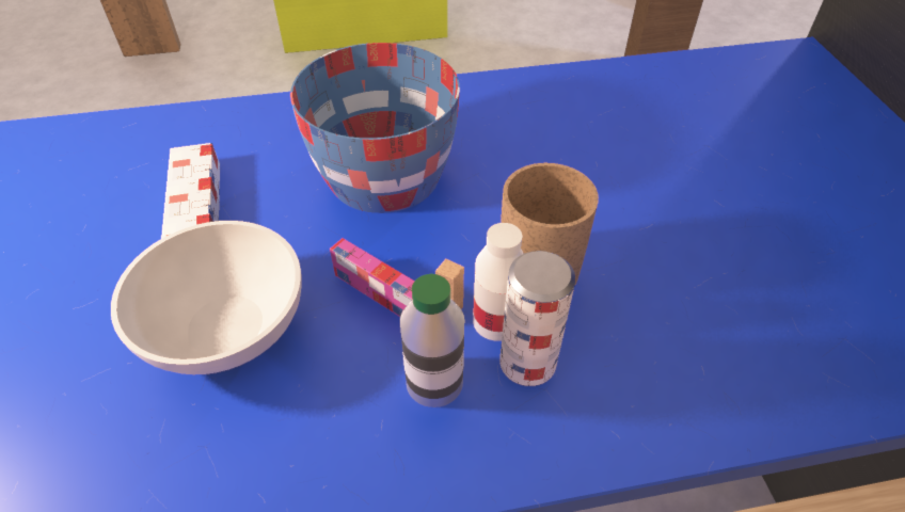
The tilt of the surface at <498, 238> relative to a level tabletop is 0 deg.
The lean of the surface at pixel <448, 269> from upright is 89 deg.
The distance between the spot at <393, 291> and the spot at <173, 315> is 0.216m.
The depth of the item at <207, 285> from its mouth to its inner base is 0.061m.
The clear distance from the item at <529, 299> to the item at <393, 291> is 0.086m.
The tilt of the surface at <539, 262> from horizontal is 0 deg.
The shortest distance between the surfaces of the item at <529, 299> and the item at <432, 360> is 0.037m.
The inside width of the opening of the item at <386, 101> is 0.177m.
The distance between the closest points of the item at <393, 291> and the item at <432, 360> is 0.039m.
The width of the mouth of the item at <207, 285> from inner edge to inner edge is 0.157m.
